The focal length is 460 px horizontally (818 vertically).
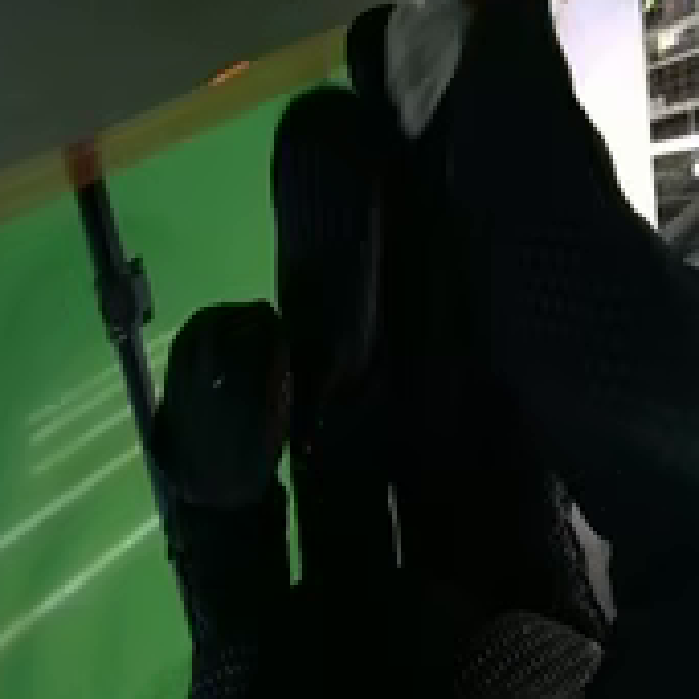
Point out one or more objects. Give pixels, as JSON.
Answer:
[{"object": "white flower", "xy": [423, 59]}]

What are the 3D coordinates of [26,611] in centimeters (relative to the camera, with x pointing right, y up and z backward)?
(-77.4, -35.4, -118.8)

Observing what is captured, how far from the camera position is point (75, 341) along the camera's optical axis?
1.211 meters

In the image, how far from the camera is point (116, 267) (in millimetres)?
378

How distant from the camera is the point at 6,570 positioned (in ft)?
3.823

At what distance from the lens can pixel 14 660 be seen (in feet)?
3.877

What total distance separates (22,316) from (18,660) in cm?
46.4

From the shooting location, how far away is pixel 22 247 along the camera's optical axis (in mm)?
1159

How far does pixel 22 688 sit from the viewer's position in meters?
1.193

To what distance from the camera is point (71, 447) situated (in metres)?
1.217

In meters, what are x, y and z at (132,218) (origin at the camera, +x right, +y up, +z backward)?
(-0.509, 0.175, -1.137)

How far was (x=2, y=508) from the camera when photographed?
3.790 feet
